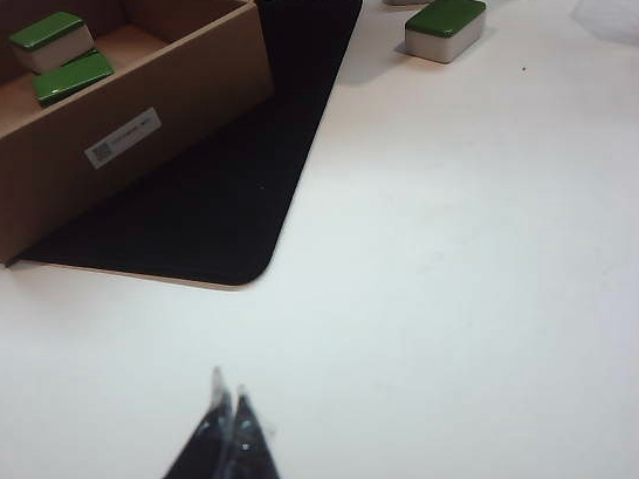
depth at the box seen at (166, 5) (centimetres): 38.5
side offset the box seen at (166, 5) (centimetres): left 8.1
